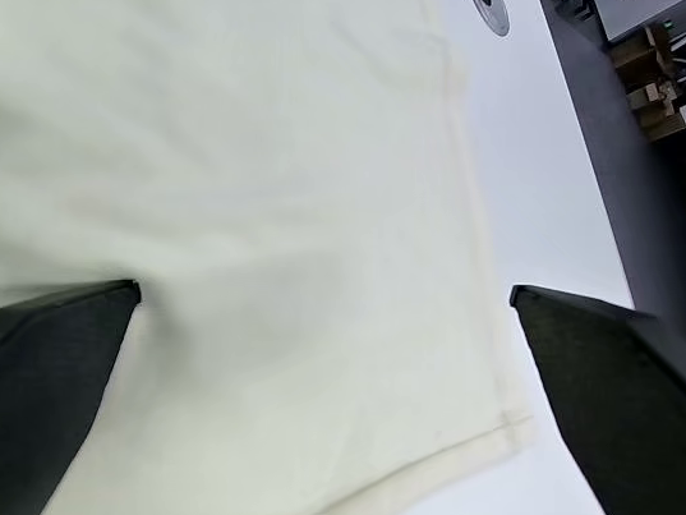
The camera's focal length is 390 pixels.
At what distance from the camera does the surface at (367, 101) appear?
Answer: Roughly 183 millimeters
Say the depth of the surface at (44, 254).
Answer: Roughly 86 millimeters
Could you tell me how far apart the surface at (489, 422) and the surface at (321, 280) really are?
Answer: Roughly 116 millimeters
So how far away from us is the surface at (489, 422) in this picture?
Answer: Roughly 186 millimeters
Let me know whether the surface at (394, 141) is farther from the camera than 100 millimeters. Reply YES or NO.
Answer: YES
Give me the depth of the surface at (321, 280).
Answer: Roughly 137 millimeters
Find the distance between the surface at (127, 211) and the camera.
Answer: Roughly 98 millimeters
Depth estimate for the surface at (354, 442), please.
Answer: Roughly 131 millimeters
